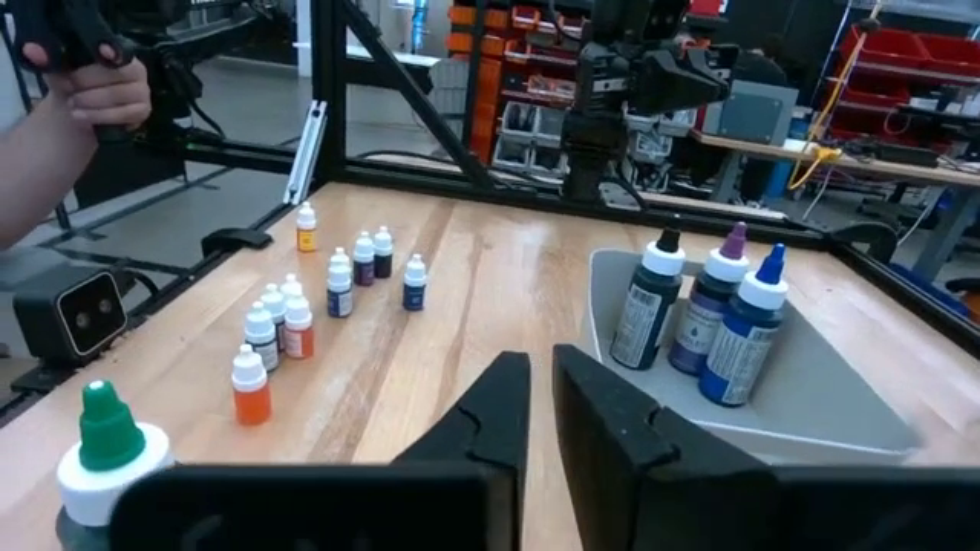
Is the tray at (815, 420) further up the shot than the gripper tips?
No.
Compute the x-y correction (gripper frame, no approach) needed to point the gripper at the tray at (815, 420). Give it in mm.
In the gripper's frame, pointing the fingers straight at the tray at (815, 420) calls for a shift of 178 mm right and 123 mm down.
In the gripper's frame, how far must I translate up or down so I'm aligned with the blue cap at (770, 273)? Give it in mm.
The TCP, moving up or down in the tool frame to center on the blue cap at (770, 273), needs to go 52 mm down.
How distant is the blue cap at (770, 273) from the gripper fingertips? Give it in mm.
My estimate: 266 mm.
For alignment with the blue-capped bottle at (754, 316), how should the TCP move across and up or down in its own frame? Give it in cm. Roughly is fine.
To line the gripper up with the blue-capped bottle at (754, 316) in its own frame, it should move 16 cm right and 8 cm down.
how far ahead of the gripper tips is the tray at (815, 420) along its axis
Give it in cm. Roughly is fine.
15 cm along the approach axis.
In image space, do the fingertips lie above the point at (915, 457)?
Yes.
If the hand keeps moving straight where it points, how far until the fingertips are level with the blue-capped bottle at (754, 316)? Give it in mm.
196 mm ahead.
